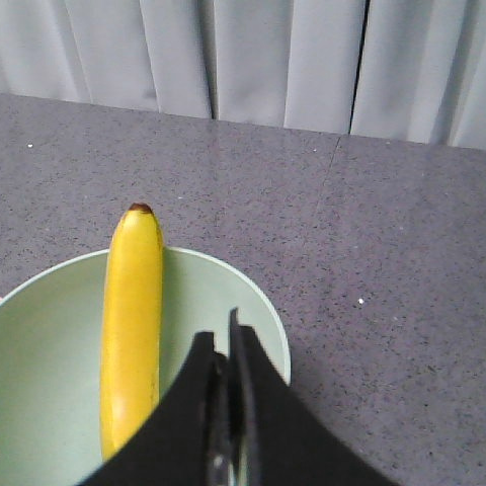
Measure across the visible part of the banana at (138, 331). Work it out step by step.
Actual size: about 3.7 cm
Opposite edges: (102, 330), (159, 332)
Apparent size = sqrt((159 - 102)^2 + (332 - 330)^2) = 57 px
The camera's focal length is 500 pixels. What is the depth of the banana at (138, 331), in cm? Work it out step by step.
Distance = focal length * actual size / apparent size = 500 * 3.7 / 57 = 32.5 cm
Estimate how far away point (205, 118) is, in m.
0.740
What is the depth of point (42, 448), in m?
0.325
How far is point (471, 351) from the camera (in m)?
0.399
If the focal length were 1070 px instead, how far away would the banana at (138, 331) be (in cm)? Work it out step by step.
Distance = focal length * actual size / apparent size = 1070 * 3.7 / 57 = 69.5 cm
